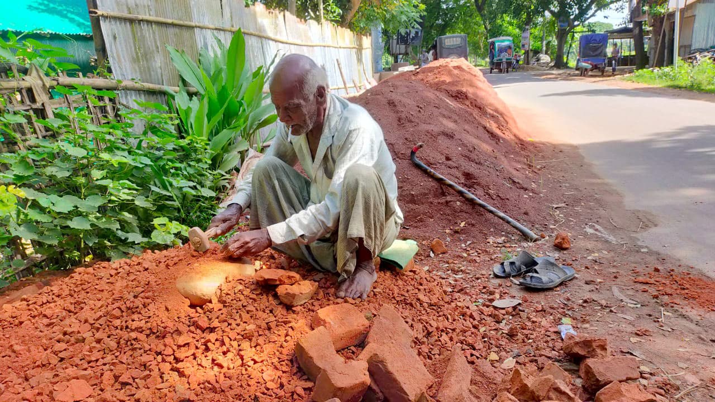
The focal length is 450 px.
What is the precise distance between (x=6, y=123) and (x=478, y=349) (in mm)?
2881

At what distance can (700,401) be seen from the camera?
5.61ft

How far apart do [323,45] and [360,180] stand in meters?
10.1

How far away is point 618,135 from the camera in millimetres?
7000

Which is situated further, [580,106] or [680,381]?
[580,106]

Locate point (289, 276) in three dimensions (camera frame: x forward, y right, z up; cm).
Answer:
(222, -33, -37)

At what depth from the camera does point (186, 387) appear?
1.74 meters

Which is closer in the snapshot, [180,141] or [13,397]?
[13,397]

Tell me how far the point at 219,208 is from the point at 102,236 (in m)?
0.87

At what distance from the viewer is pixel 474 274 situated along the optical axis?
10.2 feet

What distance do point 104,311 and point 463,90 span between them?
7003 mm

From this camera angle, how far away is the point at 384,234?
7.77ft

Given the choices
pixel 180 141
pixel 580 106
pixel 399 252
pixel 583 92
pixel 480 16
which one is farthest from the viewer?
pixel 480 16

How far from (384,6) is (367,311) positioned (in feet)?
47.2

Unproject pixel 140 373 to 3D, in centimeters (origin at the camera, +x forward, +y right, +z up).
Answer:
(180, -86, -68)

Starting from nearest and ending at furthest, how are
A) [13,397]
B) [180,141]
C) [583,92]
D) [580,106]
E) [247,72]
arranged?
[13,397]
[180,141]
[247,72]
[580,106]
[583,92]

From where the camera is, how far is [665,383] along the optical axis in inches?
71.2

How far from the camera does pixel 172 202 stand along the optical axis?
10.6 ft

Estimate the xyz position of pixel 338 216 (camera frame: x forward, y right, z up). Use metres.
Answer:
(2.21, -0.09, -0.08)

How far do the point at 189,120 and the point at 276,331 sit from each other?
2654 millimetres

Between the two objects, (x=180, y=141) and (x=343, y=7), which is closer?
(x=180, y=141)

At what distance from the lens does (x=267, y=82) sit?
21.5ft

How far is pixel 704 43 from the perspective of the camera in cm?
1786
